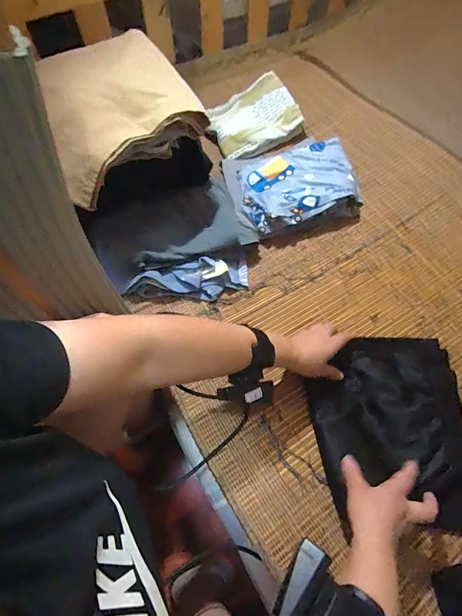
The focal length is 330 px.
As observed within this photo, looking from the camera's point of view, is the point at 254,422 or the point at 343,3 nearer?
the point at 254,422

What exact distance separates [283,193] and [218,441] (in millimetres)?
454

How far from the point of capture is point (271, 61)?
898 millimetres

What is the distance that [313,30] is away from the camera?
0.91 meters

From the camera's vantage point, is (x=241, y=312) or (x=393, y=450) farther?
(x=241, y=312)

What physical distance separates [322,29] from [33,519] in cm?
121.7

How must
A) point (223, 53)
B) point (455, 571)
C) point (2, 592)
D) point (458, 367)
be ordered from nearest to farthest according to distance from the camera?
point (2, 592) → point (455, 571) → point (458, 367) → point (223, 53)

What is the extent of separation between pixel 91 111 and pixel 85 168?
87 mm

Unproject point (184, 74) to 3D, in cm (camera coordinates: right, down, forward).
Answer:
(-11.7, -58.5, 81.7)

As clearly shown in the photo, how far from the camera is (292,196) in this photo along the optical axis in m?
0.62

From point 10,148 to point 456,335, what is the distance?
65.5 cm

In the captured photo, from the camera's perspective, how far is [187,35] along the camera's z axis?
30.00 inches

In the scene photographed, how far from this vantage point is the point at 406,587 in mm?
394

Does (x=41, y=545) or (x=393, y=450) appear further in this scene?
(x=393, y=450)

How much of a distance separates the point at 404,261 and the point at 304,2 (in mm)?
751

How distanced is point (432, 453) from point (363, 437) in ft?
0.30

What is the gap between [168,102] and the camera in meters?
0.46

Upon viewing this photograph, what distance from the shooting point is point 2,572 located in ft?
0.58

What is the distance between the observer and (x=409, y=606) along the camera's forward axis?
1.266 ft

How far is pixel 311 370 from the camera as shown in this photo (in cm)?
46.4

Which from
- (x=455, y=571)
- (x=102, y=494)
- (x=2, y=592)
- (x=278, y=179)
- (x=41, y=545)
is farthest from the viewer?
(x=278, y=179)

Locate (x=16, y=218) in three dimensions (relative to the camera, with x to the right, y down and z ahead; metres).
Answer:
(-0.194, -0.081, 0.294)

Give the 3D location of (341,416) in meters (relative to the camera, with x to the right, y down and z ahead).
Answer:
(0.163, 0.160, 0.481)
